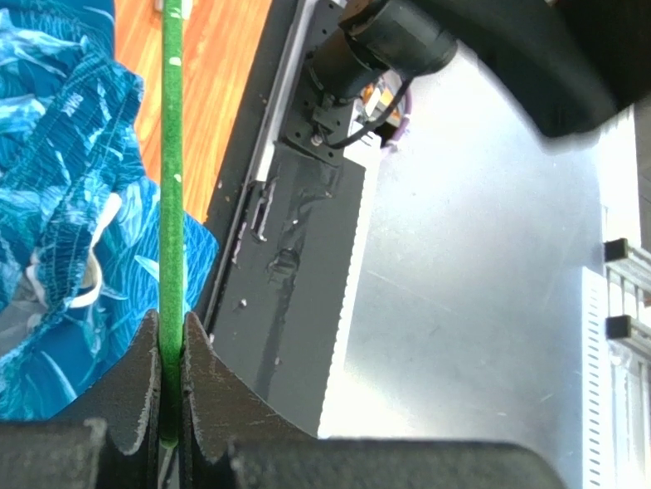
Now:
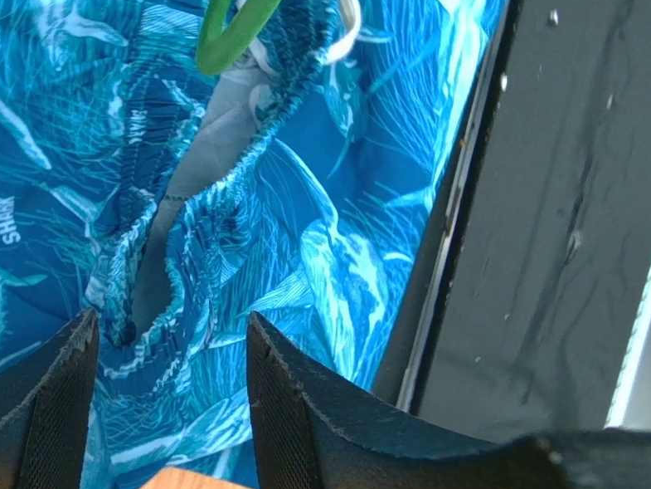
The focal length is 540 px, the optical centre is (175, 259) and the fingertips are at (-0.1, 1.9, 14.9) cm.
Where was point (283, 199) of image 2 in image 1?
[42, 396]
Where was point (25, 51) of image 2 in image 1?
out of view
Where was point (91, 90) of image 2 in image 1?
out of view
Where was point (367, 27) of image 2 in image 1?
[112, 289]
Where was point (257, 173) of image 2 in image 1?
[23, 373]
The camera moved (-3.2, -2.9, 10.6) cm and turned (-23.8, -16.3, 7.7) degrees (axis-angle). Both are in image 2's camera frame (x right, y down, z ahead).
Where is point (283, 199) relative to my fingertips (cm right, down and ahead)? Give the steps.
Match in image 1: (42, 396)
Lens distortion: small
With the camera's turn undone = (42, 396) rotated by (23.8, 16.3, -7.7) degrees = (205, 172)
Parallax in x = 205 − 283 = -78 px
Pixels from centre = 205 − 175 = 30 px
Depth = (focal length × move right − pixels from centre × move ahead) / parallax = (540 × (-3.2) − 30 × 10.6) / (-78) = (-1728 − 318) / (-78) = -2046 / (-78) = 26.2 cm
Right of the camera = (x − centre x) × depth / focal length = (283 − 175) × 26.2 / 540 = 5.2 cm
Down from the camera = (y − centre y) × depth / focal length = (199 − 259) × 26.2 / 540 = -2.9 cm
Offset = (right, down, depth) − fingertips = (5.2, -2.9, 26.2) − (-0.1, 1.9, 14.9) = (5.3, -4.8, 11.3) cm
Between the fingers? no
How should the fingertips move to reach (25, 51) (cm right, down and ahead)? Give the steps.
Match in image 1: out of view, so can't triangulate
Depth by eye ≈ 23.6 cm
Right of the camera = (x − centre x) × depth / focal length = (25 − 175) × 23.6 / 540 = -6.6 cm
Down from the camera = (y − centre y) × depth / focal length = (51 − 259) × 23.6 / 540 = -9.1 cm
Offset = (right, down, depth) − fingertips = (-6.6, -9.1, 23.6) − (-0.1, 1.9, 14.9) = (-6.5, -11.0, 8.7) cm
Between the fingers? no
